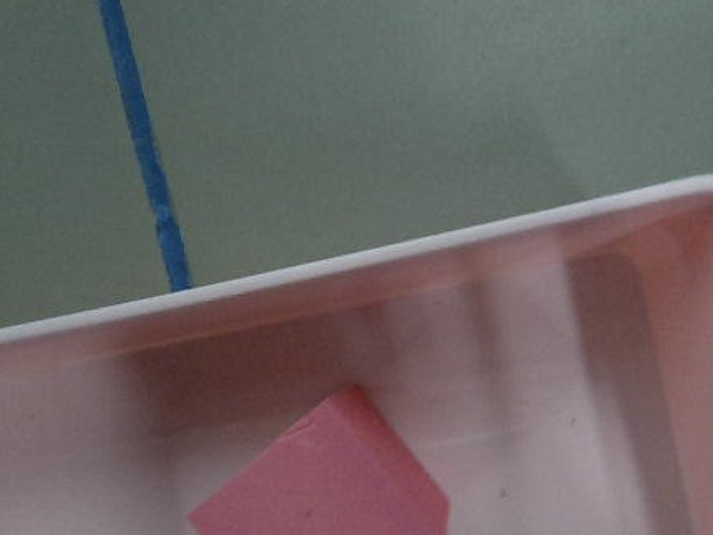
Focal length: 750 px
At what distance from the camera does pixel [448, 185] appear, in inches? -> ~12.2 inches
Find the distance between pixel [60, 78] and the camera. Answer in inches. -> ~13.3 inches
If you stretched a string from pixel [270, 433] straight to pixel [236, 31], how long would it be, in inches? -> ~6.8 inches
